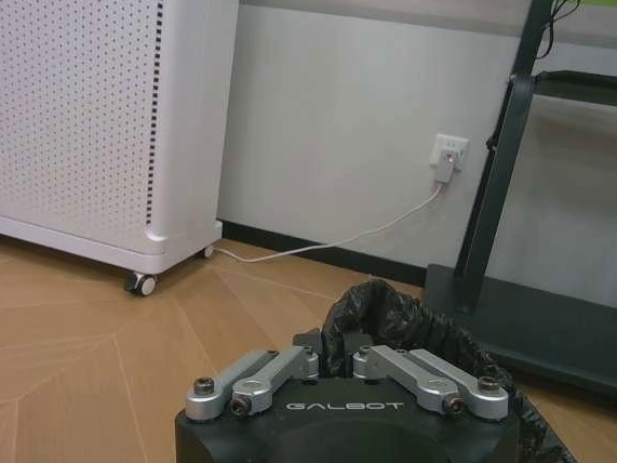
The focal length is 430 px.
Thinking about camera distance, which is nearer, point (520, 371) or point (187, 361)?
point (187, 361)

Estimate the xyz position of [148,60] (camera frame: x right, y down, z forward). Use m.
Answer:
(-0.294, -0.315, 0.788)

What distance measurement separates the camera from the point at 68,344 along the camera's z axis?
2.386ft

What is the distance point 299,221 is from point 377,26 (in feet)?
1.883

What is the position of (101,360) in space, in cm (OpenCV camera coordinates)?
(-34.6, 21.5, 70.1)

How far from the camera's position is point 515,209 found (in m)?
1.139

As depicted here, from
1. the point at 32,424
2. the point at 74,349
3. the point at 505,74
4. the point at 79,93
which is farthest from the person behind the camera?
the point at 505,74

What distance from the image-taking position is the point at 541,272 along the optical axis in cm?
115.9

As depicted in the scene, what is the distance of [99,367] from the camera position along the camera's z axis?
686 mm

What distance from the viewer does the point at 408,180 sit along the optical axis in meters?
1.190

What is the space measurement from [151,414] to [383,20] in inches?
41.19

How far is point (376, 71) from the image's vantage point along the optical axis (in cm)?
114.7

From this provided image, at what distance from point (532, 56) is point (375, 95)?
0.383 metres

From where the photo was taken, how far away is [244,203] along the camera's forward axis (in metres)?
1.336

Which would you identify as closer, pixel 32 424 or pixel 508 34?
pixel 32 424

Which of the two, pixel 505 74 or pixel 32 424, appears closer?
pixel 32 424

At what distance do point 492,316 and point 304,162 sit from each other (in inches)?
25.94

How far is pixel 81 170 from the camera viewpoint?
88.5 cm

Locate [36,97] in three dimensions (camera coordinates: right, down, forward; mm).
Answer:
(-554, -272, 870)

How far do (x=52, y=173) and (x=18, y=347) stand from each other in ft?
1.264

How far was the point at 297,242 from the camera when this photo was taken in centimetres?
130.8

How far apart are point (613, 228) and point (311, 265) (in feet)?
2.643

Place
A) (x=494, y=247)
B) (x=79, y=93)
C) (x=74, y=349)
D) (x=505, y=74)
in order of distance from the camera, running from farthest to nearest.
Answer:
(x=494, y=247) → (x=505, y=74) → (x=79, y=93) → (x=74, y=349)
